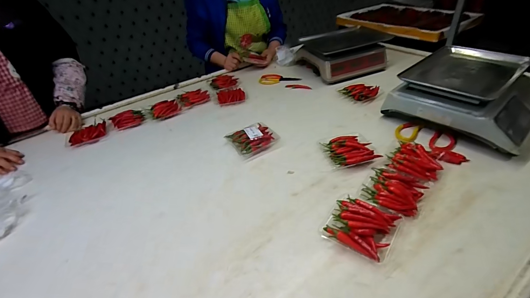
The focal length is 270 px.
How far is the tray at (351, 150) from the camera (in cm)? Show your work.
Endpoints: (319, 142), (382, 156)
Real size ~ 16.8 cm
Size in the image = sqrt((382 - 319)**2 + (156 - 142)**2) = 65 px
Depth = focal length * real size / size in the image = 270 * 16.8 / 65 = 69.8 cm
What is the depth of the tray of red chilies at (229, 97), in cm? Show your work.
Endpoints: (217, 99), (245, 94)
Real size ~ 11.1 cm
Size in the image = sqrt((245 - 217)**2 + (99 - 94)**2) = 28 px
Depth = focal length * real size / size in the image = 270 * 11.1 / 28 = 107.0 cm
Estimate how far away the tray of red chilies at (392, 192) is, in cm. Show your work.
Endpoints: (361, 189), (417, 212)
Real size ~ 13.1 cm
Size in the image = sqrt((417 - 361)**2 + (212 - 189)**2) = 61 px
Depth = focal length * real size / size in the image = 270 * 13.1 / 61 = 58.0 cm
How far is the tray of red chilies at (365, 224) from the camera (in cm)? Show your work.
Endpoints: (331, 212), (392, 241)
Real size ~ 12.9 cm
Size in the image = sqrt((392 - 331)**2 + (241 - 212)**2) = 68 px
Depth = focal length * real size / size in the image = 270 * 12.9 / 68 = 51.2 cm
